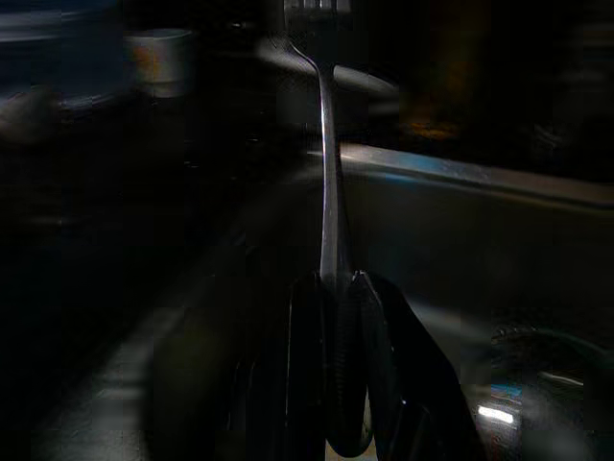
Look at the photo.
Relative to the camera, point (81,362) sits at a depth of 199 millimeters.
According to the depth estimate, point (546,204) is 337 millimeters from the camera.
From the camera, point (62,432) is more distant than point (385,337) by 99 millimeters.
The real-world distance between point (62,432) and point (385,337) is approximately 176 millimeters.
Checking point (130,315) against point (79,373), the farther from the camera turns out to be point (130,315).
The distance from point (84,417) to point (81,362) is 30 millimeters.
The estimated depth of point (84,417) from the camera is 180 millimeters.
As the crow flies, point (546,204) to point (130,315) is 341 millimeters.
